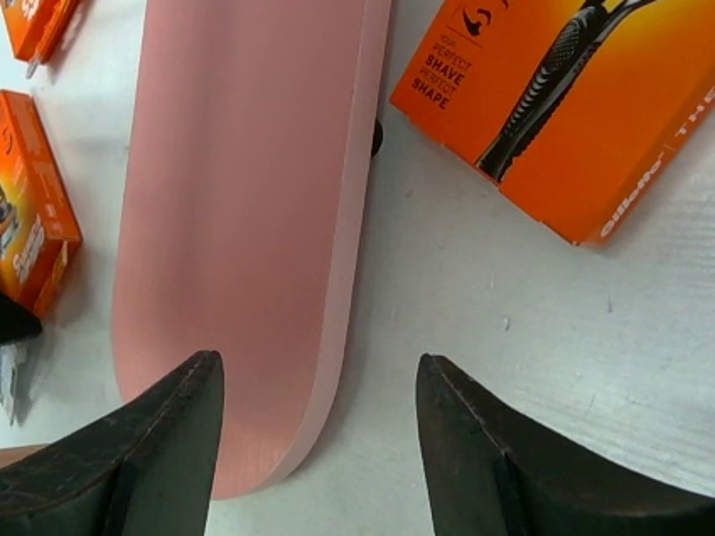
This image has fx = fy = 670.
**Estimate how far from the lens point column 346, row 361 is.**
Approximately 11.9 in.

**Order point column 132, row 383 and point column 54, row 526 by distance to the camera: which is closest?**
Point column 54, row 526 sits closer.

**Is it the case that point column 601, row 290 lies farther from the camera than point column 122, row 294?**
No

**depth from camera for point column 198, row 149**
Around 13.5 in.

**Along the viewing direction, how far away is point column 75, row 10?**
I'd estimate 20.3 in.

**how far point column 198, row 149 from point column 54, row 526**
I'd say 11.9 in.

